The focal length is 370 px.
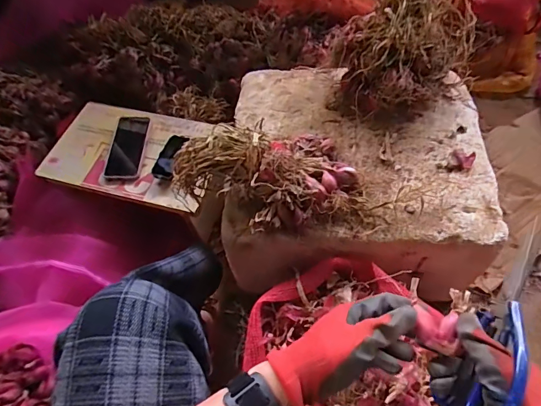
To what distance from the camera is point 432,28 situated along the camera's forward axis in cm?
64.8

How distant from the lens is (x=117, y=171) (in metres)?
0.826

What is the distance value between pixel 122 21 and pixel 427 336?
40.76 inches

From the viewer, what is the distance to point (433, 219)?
1.849ft

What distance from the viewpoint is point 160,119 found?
2.919 ft

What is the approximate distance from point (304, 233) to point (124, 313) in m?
0.281

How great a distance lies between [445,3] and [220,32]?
594 mm

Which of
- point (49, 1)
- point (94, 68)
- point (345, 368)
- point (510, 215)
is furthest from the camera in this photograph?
point (49, 1)

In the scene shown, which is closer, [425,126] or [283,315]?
[283,315]

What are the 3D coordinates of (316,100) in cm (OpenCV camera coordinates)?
(9.0, -19.6, 71.2)

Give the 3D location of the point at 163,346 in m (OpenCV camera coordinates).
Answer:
(-0.098, 0.132, 0.343)

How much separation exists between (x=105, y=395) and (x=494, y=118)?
3.801ft

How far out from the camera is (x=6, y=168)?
34.69 inches

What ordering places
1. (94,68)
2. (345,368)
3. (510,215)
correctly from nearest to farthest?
1. (345,368)
2. (510,215)
3. (94,68)

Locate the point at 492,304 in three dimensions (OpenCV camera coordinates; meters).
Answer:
(0.484, 0.220, 0.790)

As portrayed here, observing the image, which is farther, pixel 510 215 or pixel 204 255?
pixel 510 215

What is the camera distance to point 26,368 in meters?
0.575

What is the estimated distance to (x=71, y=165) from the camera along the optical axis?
0.842 meters

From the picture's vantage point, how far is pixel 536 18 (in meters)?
1.151

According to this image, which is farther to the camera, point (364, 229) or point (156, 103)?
point (156, 103)

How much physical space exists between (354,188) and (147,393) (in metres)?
0.395

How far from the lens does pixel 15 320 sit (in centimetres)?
62.1

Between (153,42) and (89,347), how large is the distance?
0.880 metres
